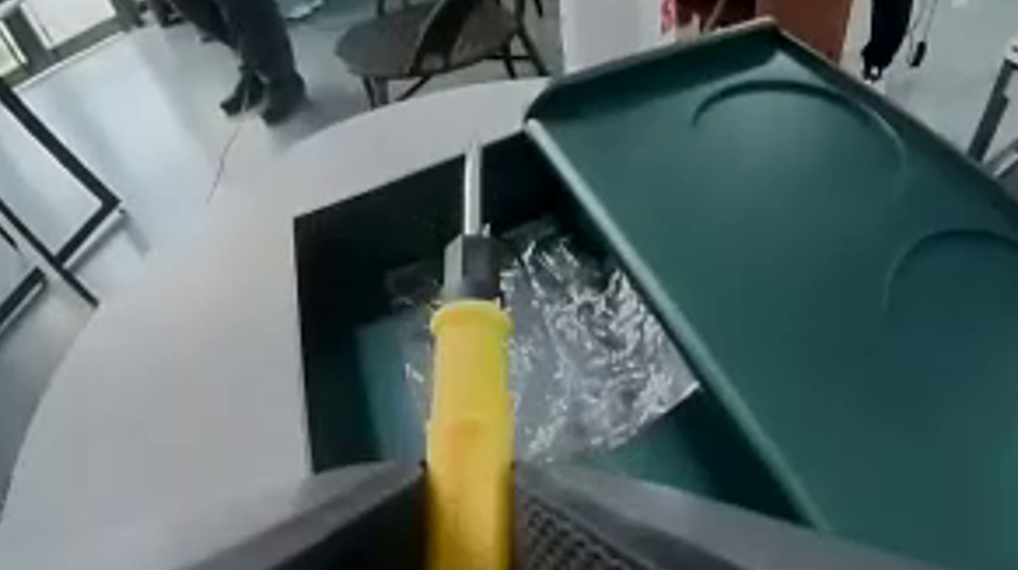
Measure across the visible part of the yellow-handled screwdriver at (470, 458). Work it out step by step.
Actual span: about 1.8 cm
Edge pixels: (425, 458), (512, 458)
Apparent span = 512 - 425 = 87 px
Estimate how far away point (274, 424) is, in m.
0.23
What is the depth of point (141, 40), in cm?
325.9
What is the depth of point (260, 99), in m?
2.12
